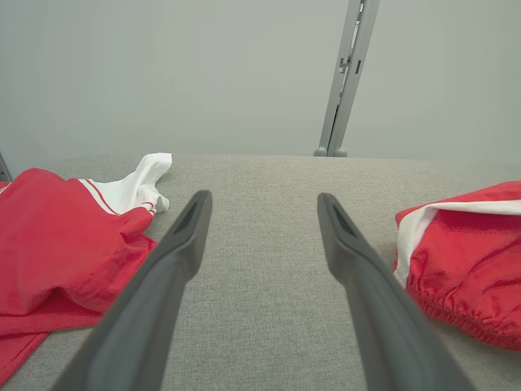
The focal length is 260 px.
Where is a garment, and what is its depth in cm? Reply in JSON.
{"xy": [498, 272], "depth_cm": 18.8}
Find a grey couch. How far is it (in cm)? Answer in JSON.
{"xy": [264, 335], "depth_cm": 19.7}
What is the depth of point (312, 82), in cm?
73.8
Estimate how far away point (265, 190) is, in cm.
35.7
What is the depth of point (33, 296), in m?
0.171
